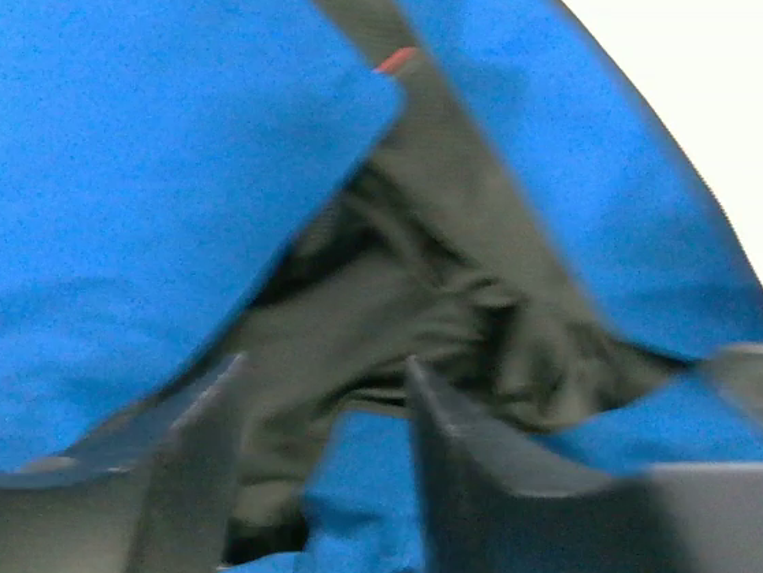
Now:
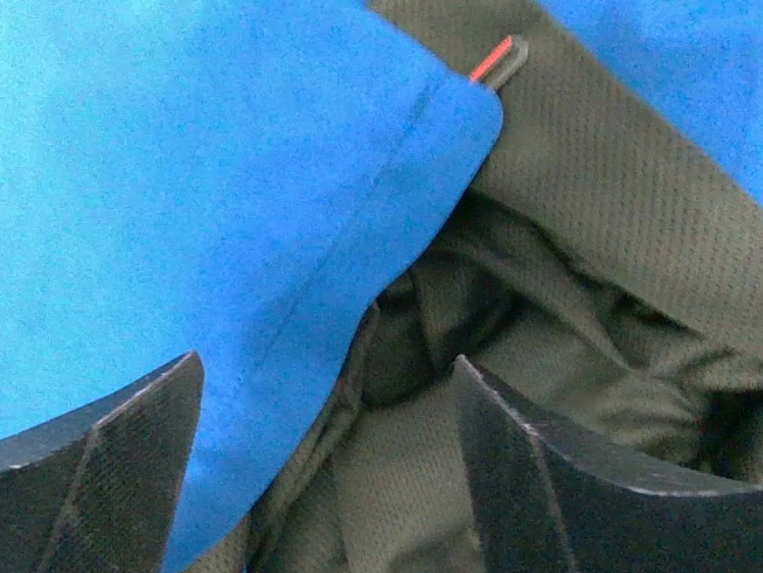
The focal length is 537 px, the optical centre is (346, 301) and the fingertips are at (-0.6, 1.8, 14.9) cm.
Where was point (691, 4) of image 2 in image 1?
[495, 42]
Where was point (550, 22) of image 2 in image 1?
[417, 39]
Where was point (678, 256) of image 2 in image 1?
[474, 213]
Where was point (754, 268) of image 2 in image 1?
[513, 227]
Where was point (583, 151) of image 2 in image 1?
[429, 135]
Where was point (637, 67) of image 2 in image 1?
[461, 79]
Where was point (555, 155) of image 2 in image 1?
[413, 135]
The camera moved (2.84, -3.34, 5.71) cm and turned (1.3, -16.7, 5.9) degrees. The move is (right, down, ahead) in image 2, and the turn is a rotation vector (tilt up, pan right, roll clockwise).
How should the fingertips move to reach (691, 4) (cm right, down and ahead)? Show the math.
Match in image 1: (495, 42)
Lens distortion: too large to triangulate
Depth by eye ≈ 14.5 cm
Right of the camera = (x − centre x) × depth ÷ focal length = (691 − 346) × 14.5 ÷ 537 = 9.3 cm
Down from the camera = (y − centre y) × depth ÷ focal length = (4 − 301) × 14.5 ÷ 537 = -8.0 cm
From the fingertips = (right, down, depth) − fingertips = (9.3, -8.0, 14.5) − (-0.6, 1.8, 14.9) = (9.9, -9.8, -0.4) cm
Would the fingertips close on that exact spot? no
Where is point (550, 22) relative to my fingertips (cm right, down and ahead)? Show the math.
Match in image 1: (417, 39)
Lens distortion: too large to triangulate
Depth by eye ≈ 15.6 cm
Right of the camera = (x − centre x) × depth ÷ focal length = (550 − 346) × 15.6 ÷ 537 = 5.9 cm
Down from the camera = (y − centre y) × depth ÷ focal length = (22 − 301) × 15.6 ÷ 537 = -8.1 cm
From the fingertips = (right, down, depth) − fingertips = (5.9, -8.1, 15.6) − (-0.6, 1.8, 14.9) = (6.5, -9.9, 0.7) cm
Would the fingertips close on that exact spot? no
